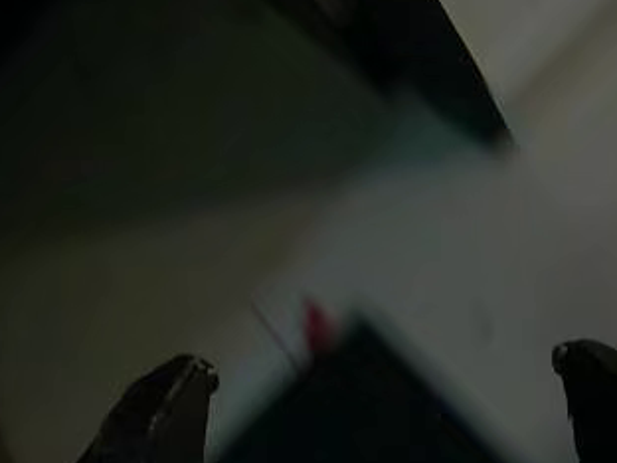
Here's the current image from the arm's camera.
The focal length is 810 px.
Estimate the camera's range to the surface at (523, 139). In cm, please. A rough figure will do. 101 cm
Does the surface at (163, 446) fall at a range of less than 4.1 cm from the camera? nope
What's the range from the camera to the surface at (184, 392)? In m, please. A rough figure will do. 0.10 m
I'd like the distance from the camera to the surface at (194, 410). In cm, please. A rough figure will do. 10 cm
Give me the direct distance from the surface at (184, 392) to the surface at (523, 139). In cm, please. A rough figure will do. 96 cm
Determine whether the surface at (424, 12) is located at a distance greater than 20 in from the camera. yep
